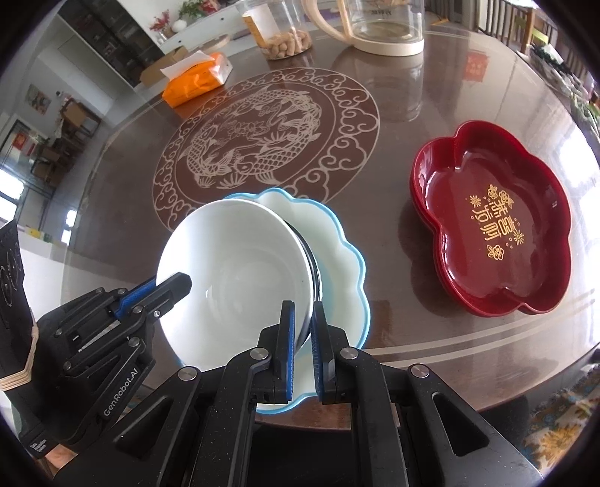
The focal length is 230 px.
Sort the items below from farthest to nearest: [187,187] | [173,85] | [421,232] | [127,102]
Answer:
[127,102], [173,85], [187,187], [421,232]

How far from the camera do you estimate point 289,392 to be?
6.6cm

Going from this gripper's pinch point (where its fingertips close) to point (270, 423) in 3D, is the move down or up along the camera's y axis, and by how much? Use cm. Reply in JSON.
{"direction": "down", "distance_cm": 13.1}

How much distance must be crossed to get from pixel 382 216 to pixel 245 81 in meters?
0.356

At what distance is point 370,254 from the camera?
0.194 m

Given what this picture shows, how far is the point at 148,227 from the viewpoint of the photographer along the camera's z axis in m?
0.293

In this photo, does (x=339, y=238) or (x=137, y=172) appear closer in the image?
(x=339, y=238)

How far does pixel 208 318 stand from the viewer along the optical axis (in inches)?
5.79

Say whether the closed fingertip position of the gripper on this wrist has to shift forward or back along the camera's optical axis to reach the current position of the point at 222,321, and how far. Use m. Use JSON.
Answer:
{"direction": "forward", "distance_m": 0.020}

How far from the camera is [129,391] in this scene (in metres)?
0.070

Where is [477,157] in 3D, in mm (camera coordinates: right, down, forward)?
(174, -87, 159)

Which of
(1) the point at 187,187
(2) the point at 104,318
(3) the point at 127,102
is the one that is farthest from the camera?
(3) the point at 127,102

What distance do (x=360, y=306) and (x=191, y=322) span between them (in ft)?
0.366

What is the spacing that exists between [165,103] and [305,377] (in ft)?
2.061

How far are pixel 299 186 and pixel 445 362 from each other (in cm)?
21.9

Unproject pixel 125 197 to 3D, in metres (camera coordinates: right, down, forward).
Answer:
(-0.326, -0.096, 0.346)

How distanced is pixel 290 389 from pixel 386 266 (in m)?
0.147

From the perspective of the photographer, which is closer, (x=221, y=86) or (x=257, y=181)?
(x=257, y=181)

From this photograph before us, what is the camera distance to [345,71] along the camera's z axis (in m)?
0.275

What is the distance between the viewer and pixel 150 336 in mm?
102

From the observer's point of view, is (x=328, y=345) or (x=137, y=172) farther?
(x=137, y=172)

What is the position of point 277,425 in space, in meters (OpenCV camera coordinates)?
(-0.018, 0.169, 0.172)

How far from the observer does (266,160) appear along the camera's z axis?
10.15 inches

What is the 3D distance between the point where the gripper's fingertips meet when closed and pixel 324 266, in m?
0.041

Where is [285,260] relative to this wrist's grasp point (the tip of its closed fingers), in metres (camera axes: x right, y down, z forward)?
(-0.008, -0.029, 0.007)

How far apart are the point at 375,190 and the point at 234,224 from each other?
139 mm

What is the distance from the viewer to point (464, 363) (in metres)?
0.141
